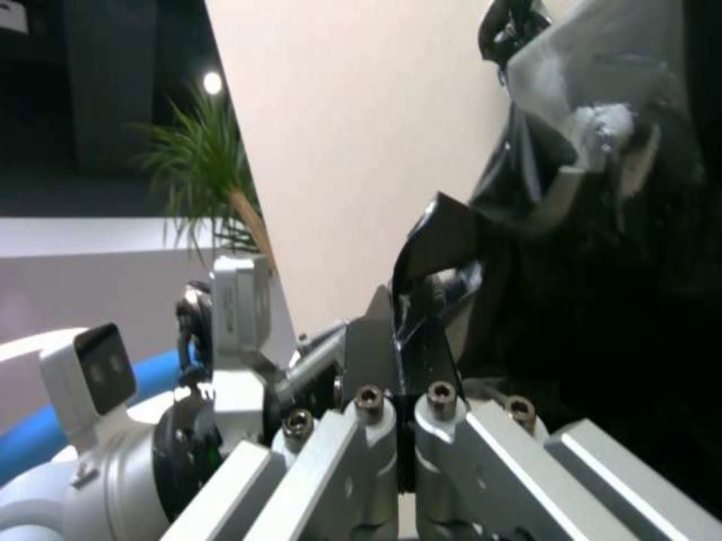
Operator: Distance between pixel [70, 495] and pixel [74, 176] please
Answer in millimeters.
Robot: Best guess: 3896 mm.
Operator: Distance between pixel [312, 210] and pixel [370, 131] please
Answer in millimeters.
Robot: Best guess: 207 mm.
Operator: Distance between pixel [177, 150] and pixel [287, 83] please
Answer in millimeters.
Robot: Best guess: 949 mm.
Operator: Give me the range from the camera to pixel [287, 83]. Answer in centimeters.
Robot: The camera is 75.8 cm from pixel [287, 83].
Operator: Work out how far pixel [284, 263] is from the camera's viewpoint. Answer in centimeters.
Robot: The depth is 80.5 cm.
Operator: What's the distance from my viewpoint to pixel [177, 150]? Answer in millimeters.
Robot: The depth is 1491 mm.
